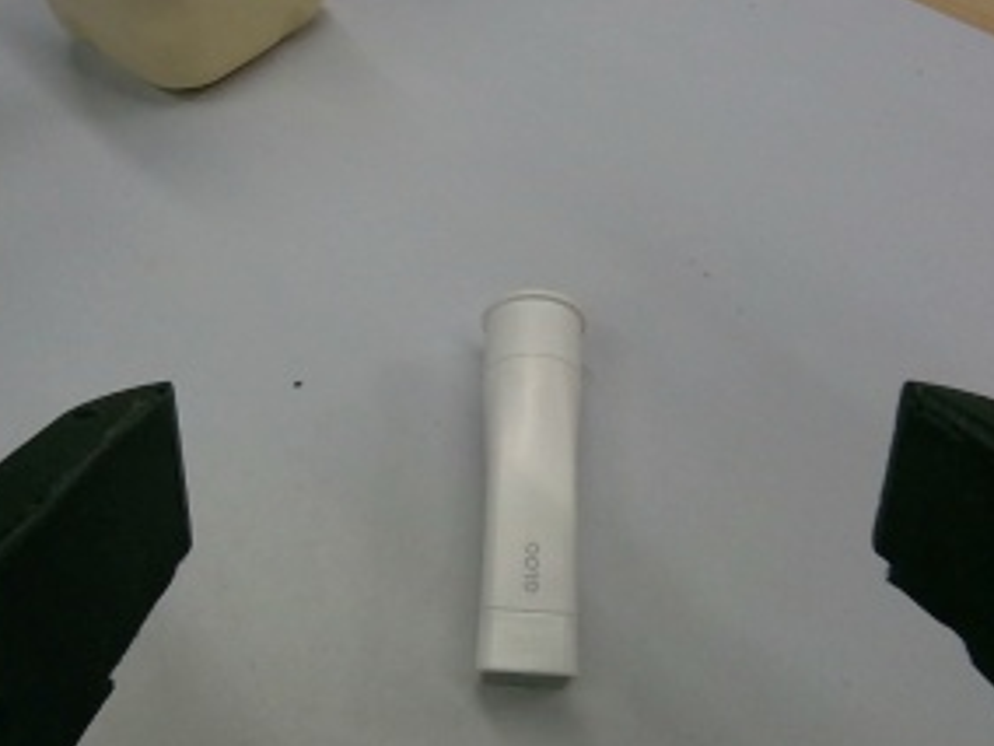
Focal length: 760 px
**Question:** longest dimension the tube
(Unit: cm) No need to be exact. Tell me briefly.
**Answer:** The actual length of the tube is close to 9 cm.

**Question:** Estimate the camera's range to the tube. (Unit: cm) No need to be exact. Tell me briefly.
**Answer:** Measured from the camera, the tube is 16 cm away.

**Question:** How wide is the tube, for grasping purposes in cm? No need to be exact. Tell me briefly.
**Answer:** The real width of the tube is roughly 2 cm.

